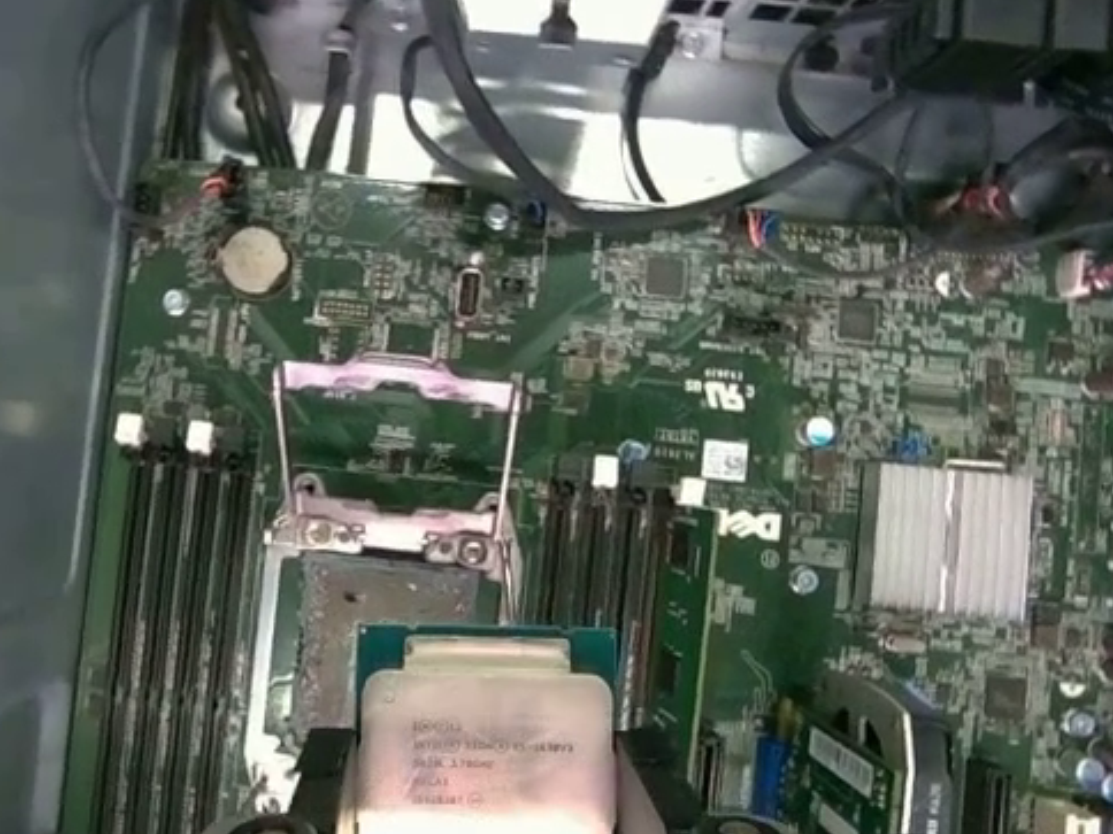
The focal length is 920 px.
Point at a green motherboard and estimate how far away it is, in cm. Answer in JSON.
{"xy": [702, 451], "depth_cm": 27.0}
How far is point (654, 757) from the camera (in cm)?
14.2
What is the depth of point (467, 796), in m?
0.153
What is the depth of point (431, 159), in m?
0.291
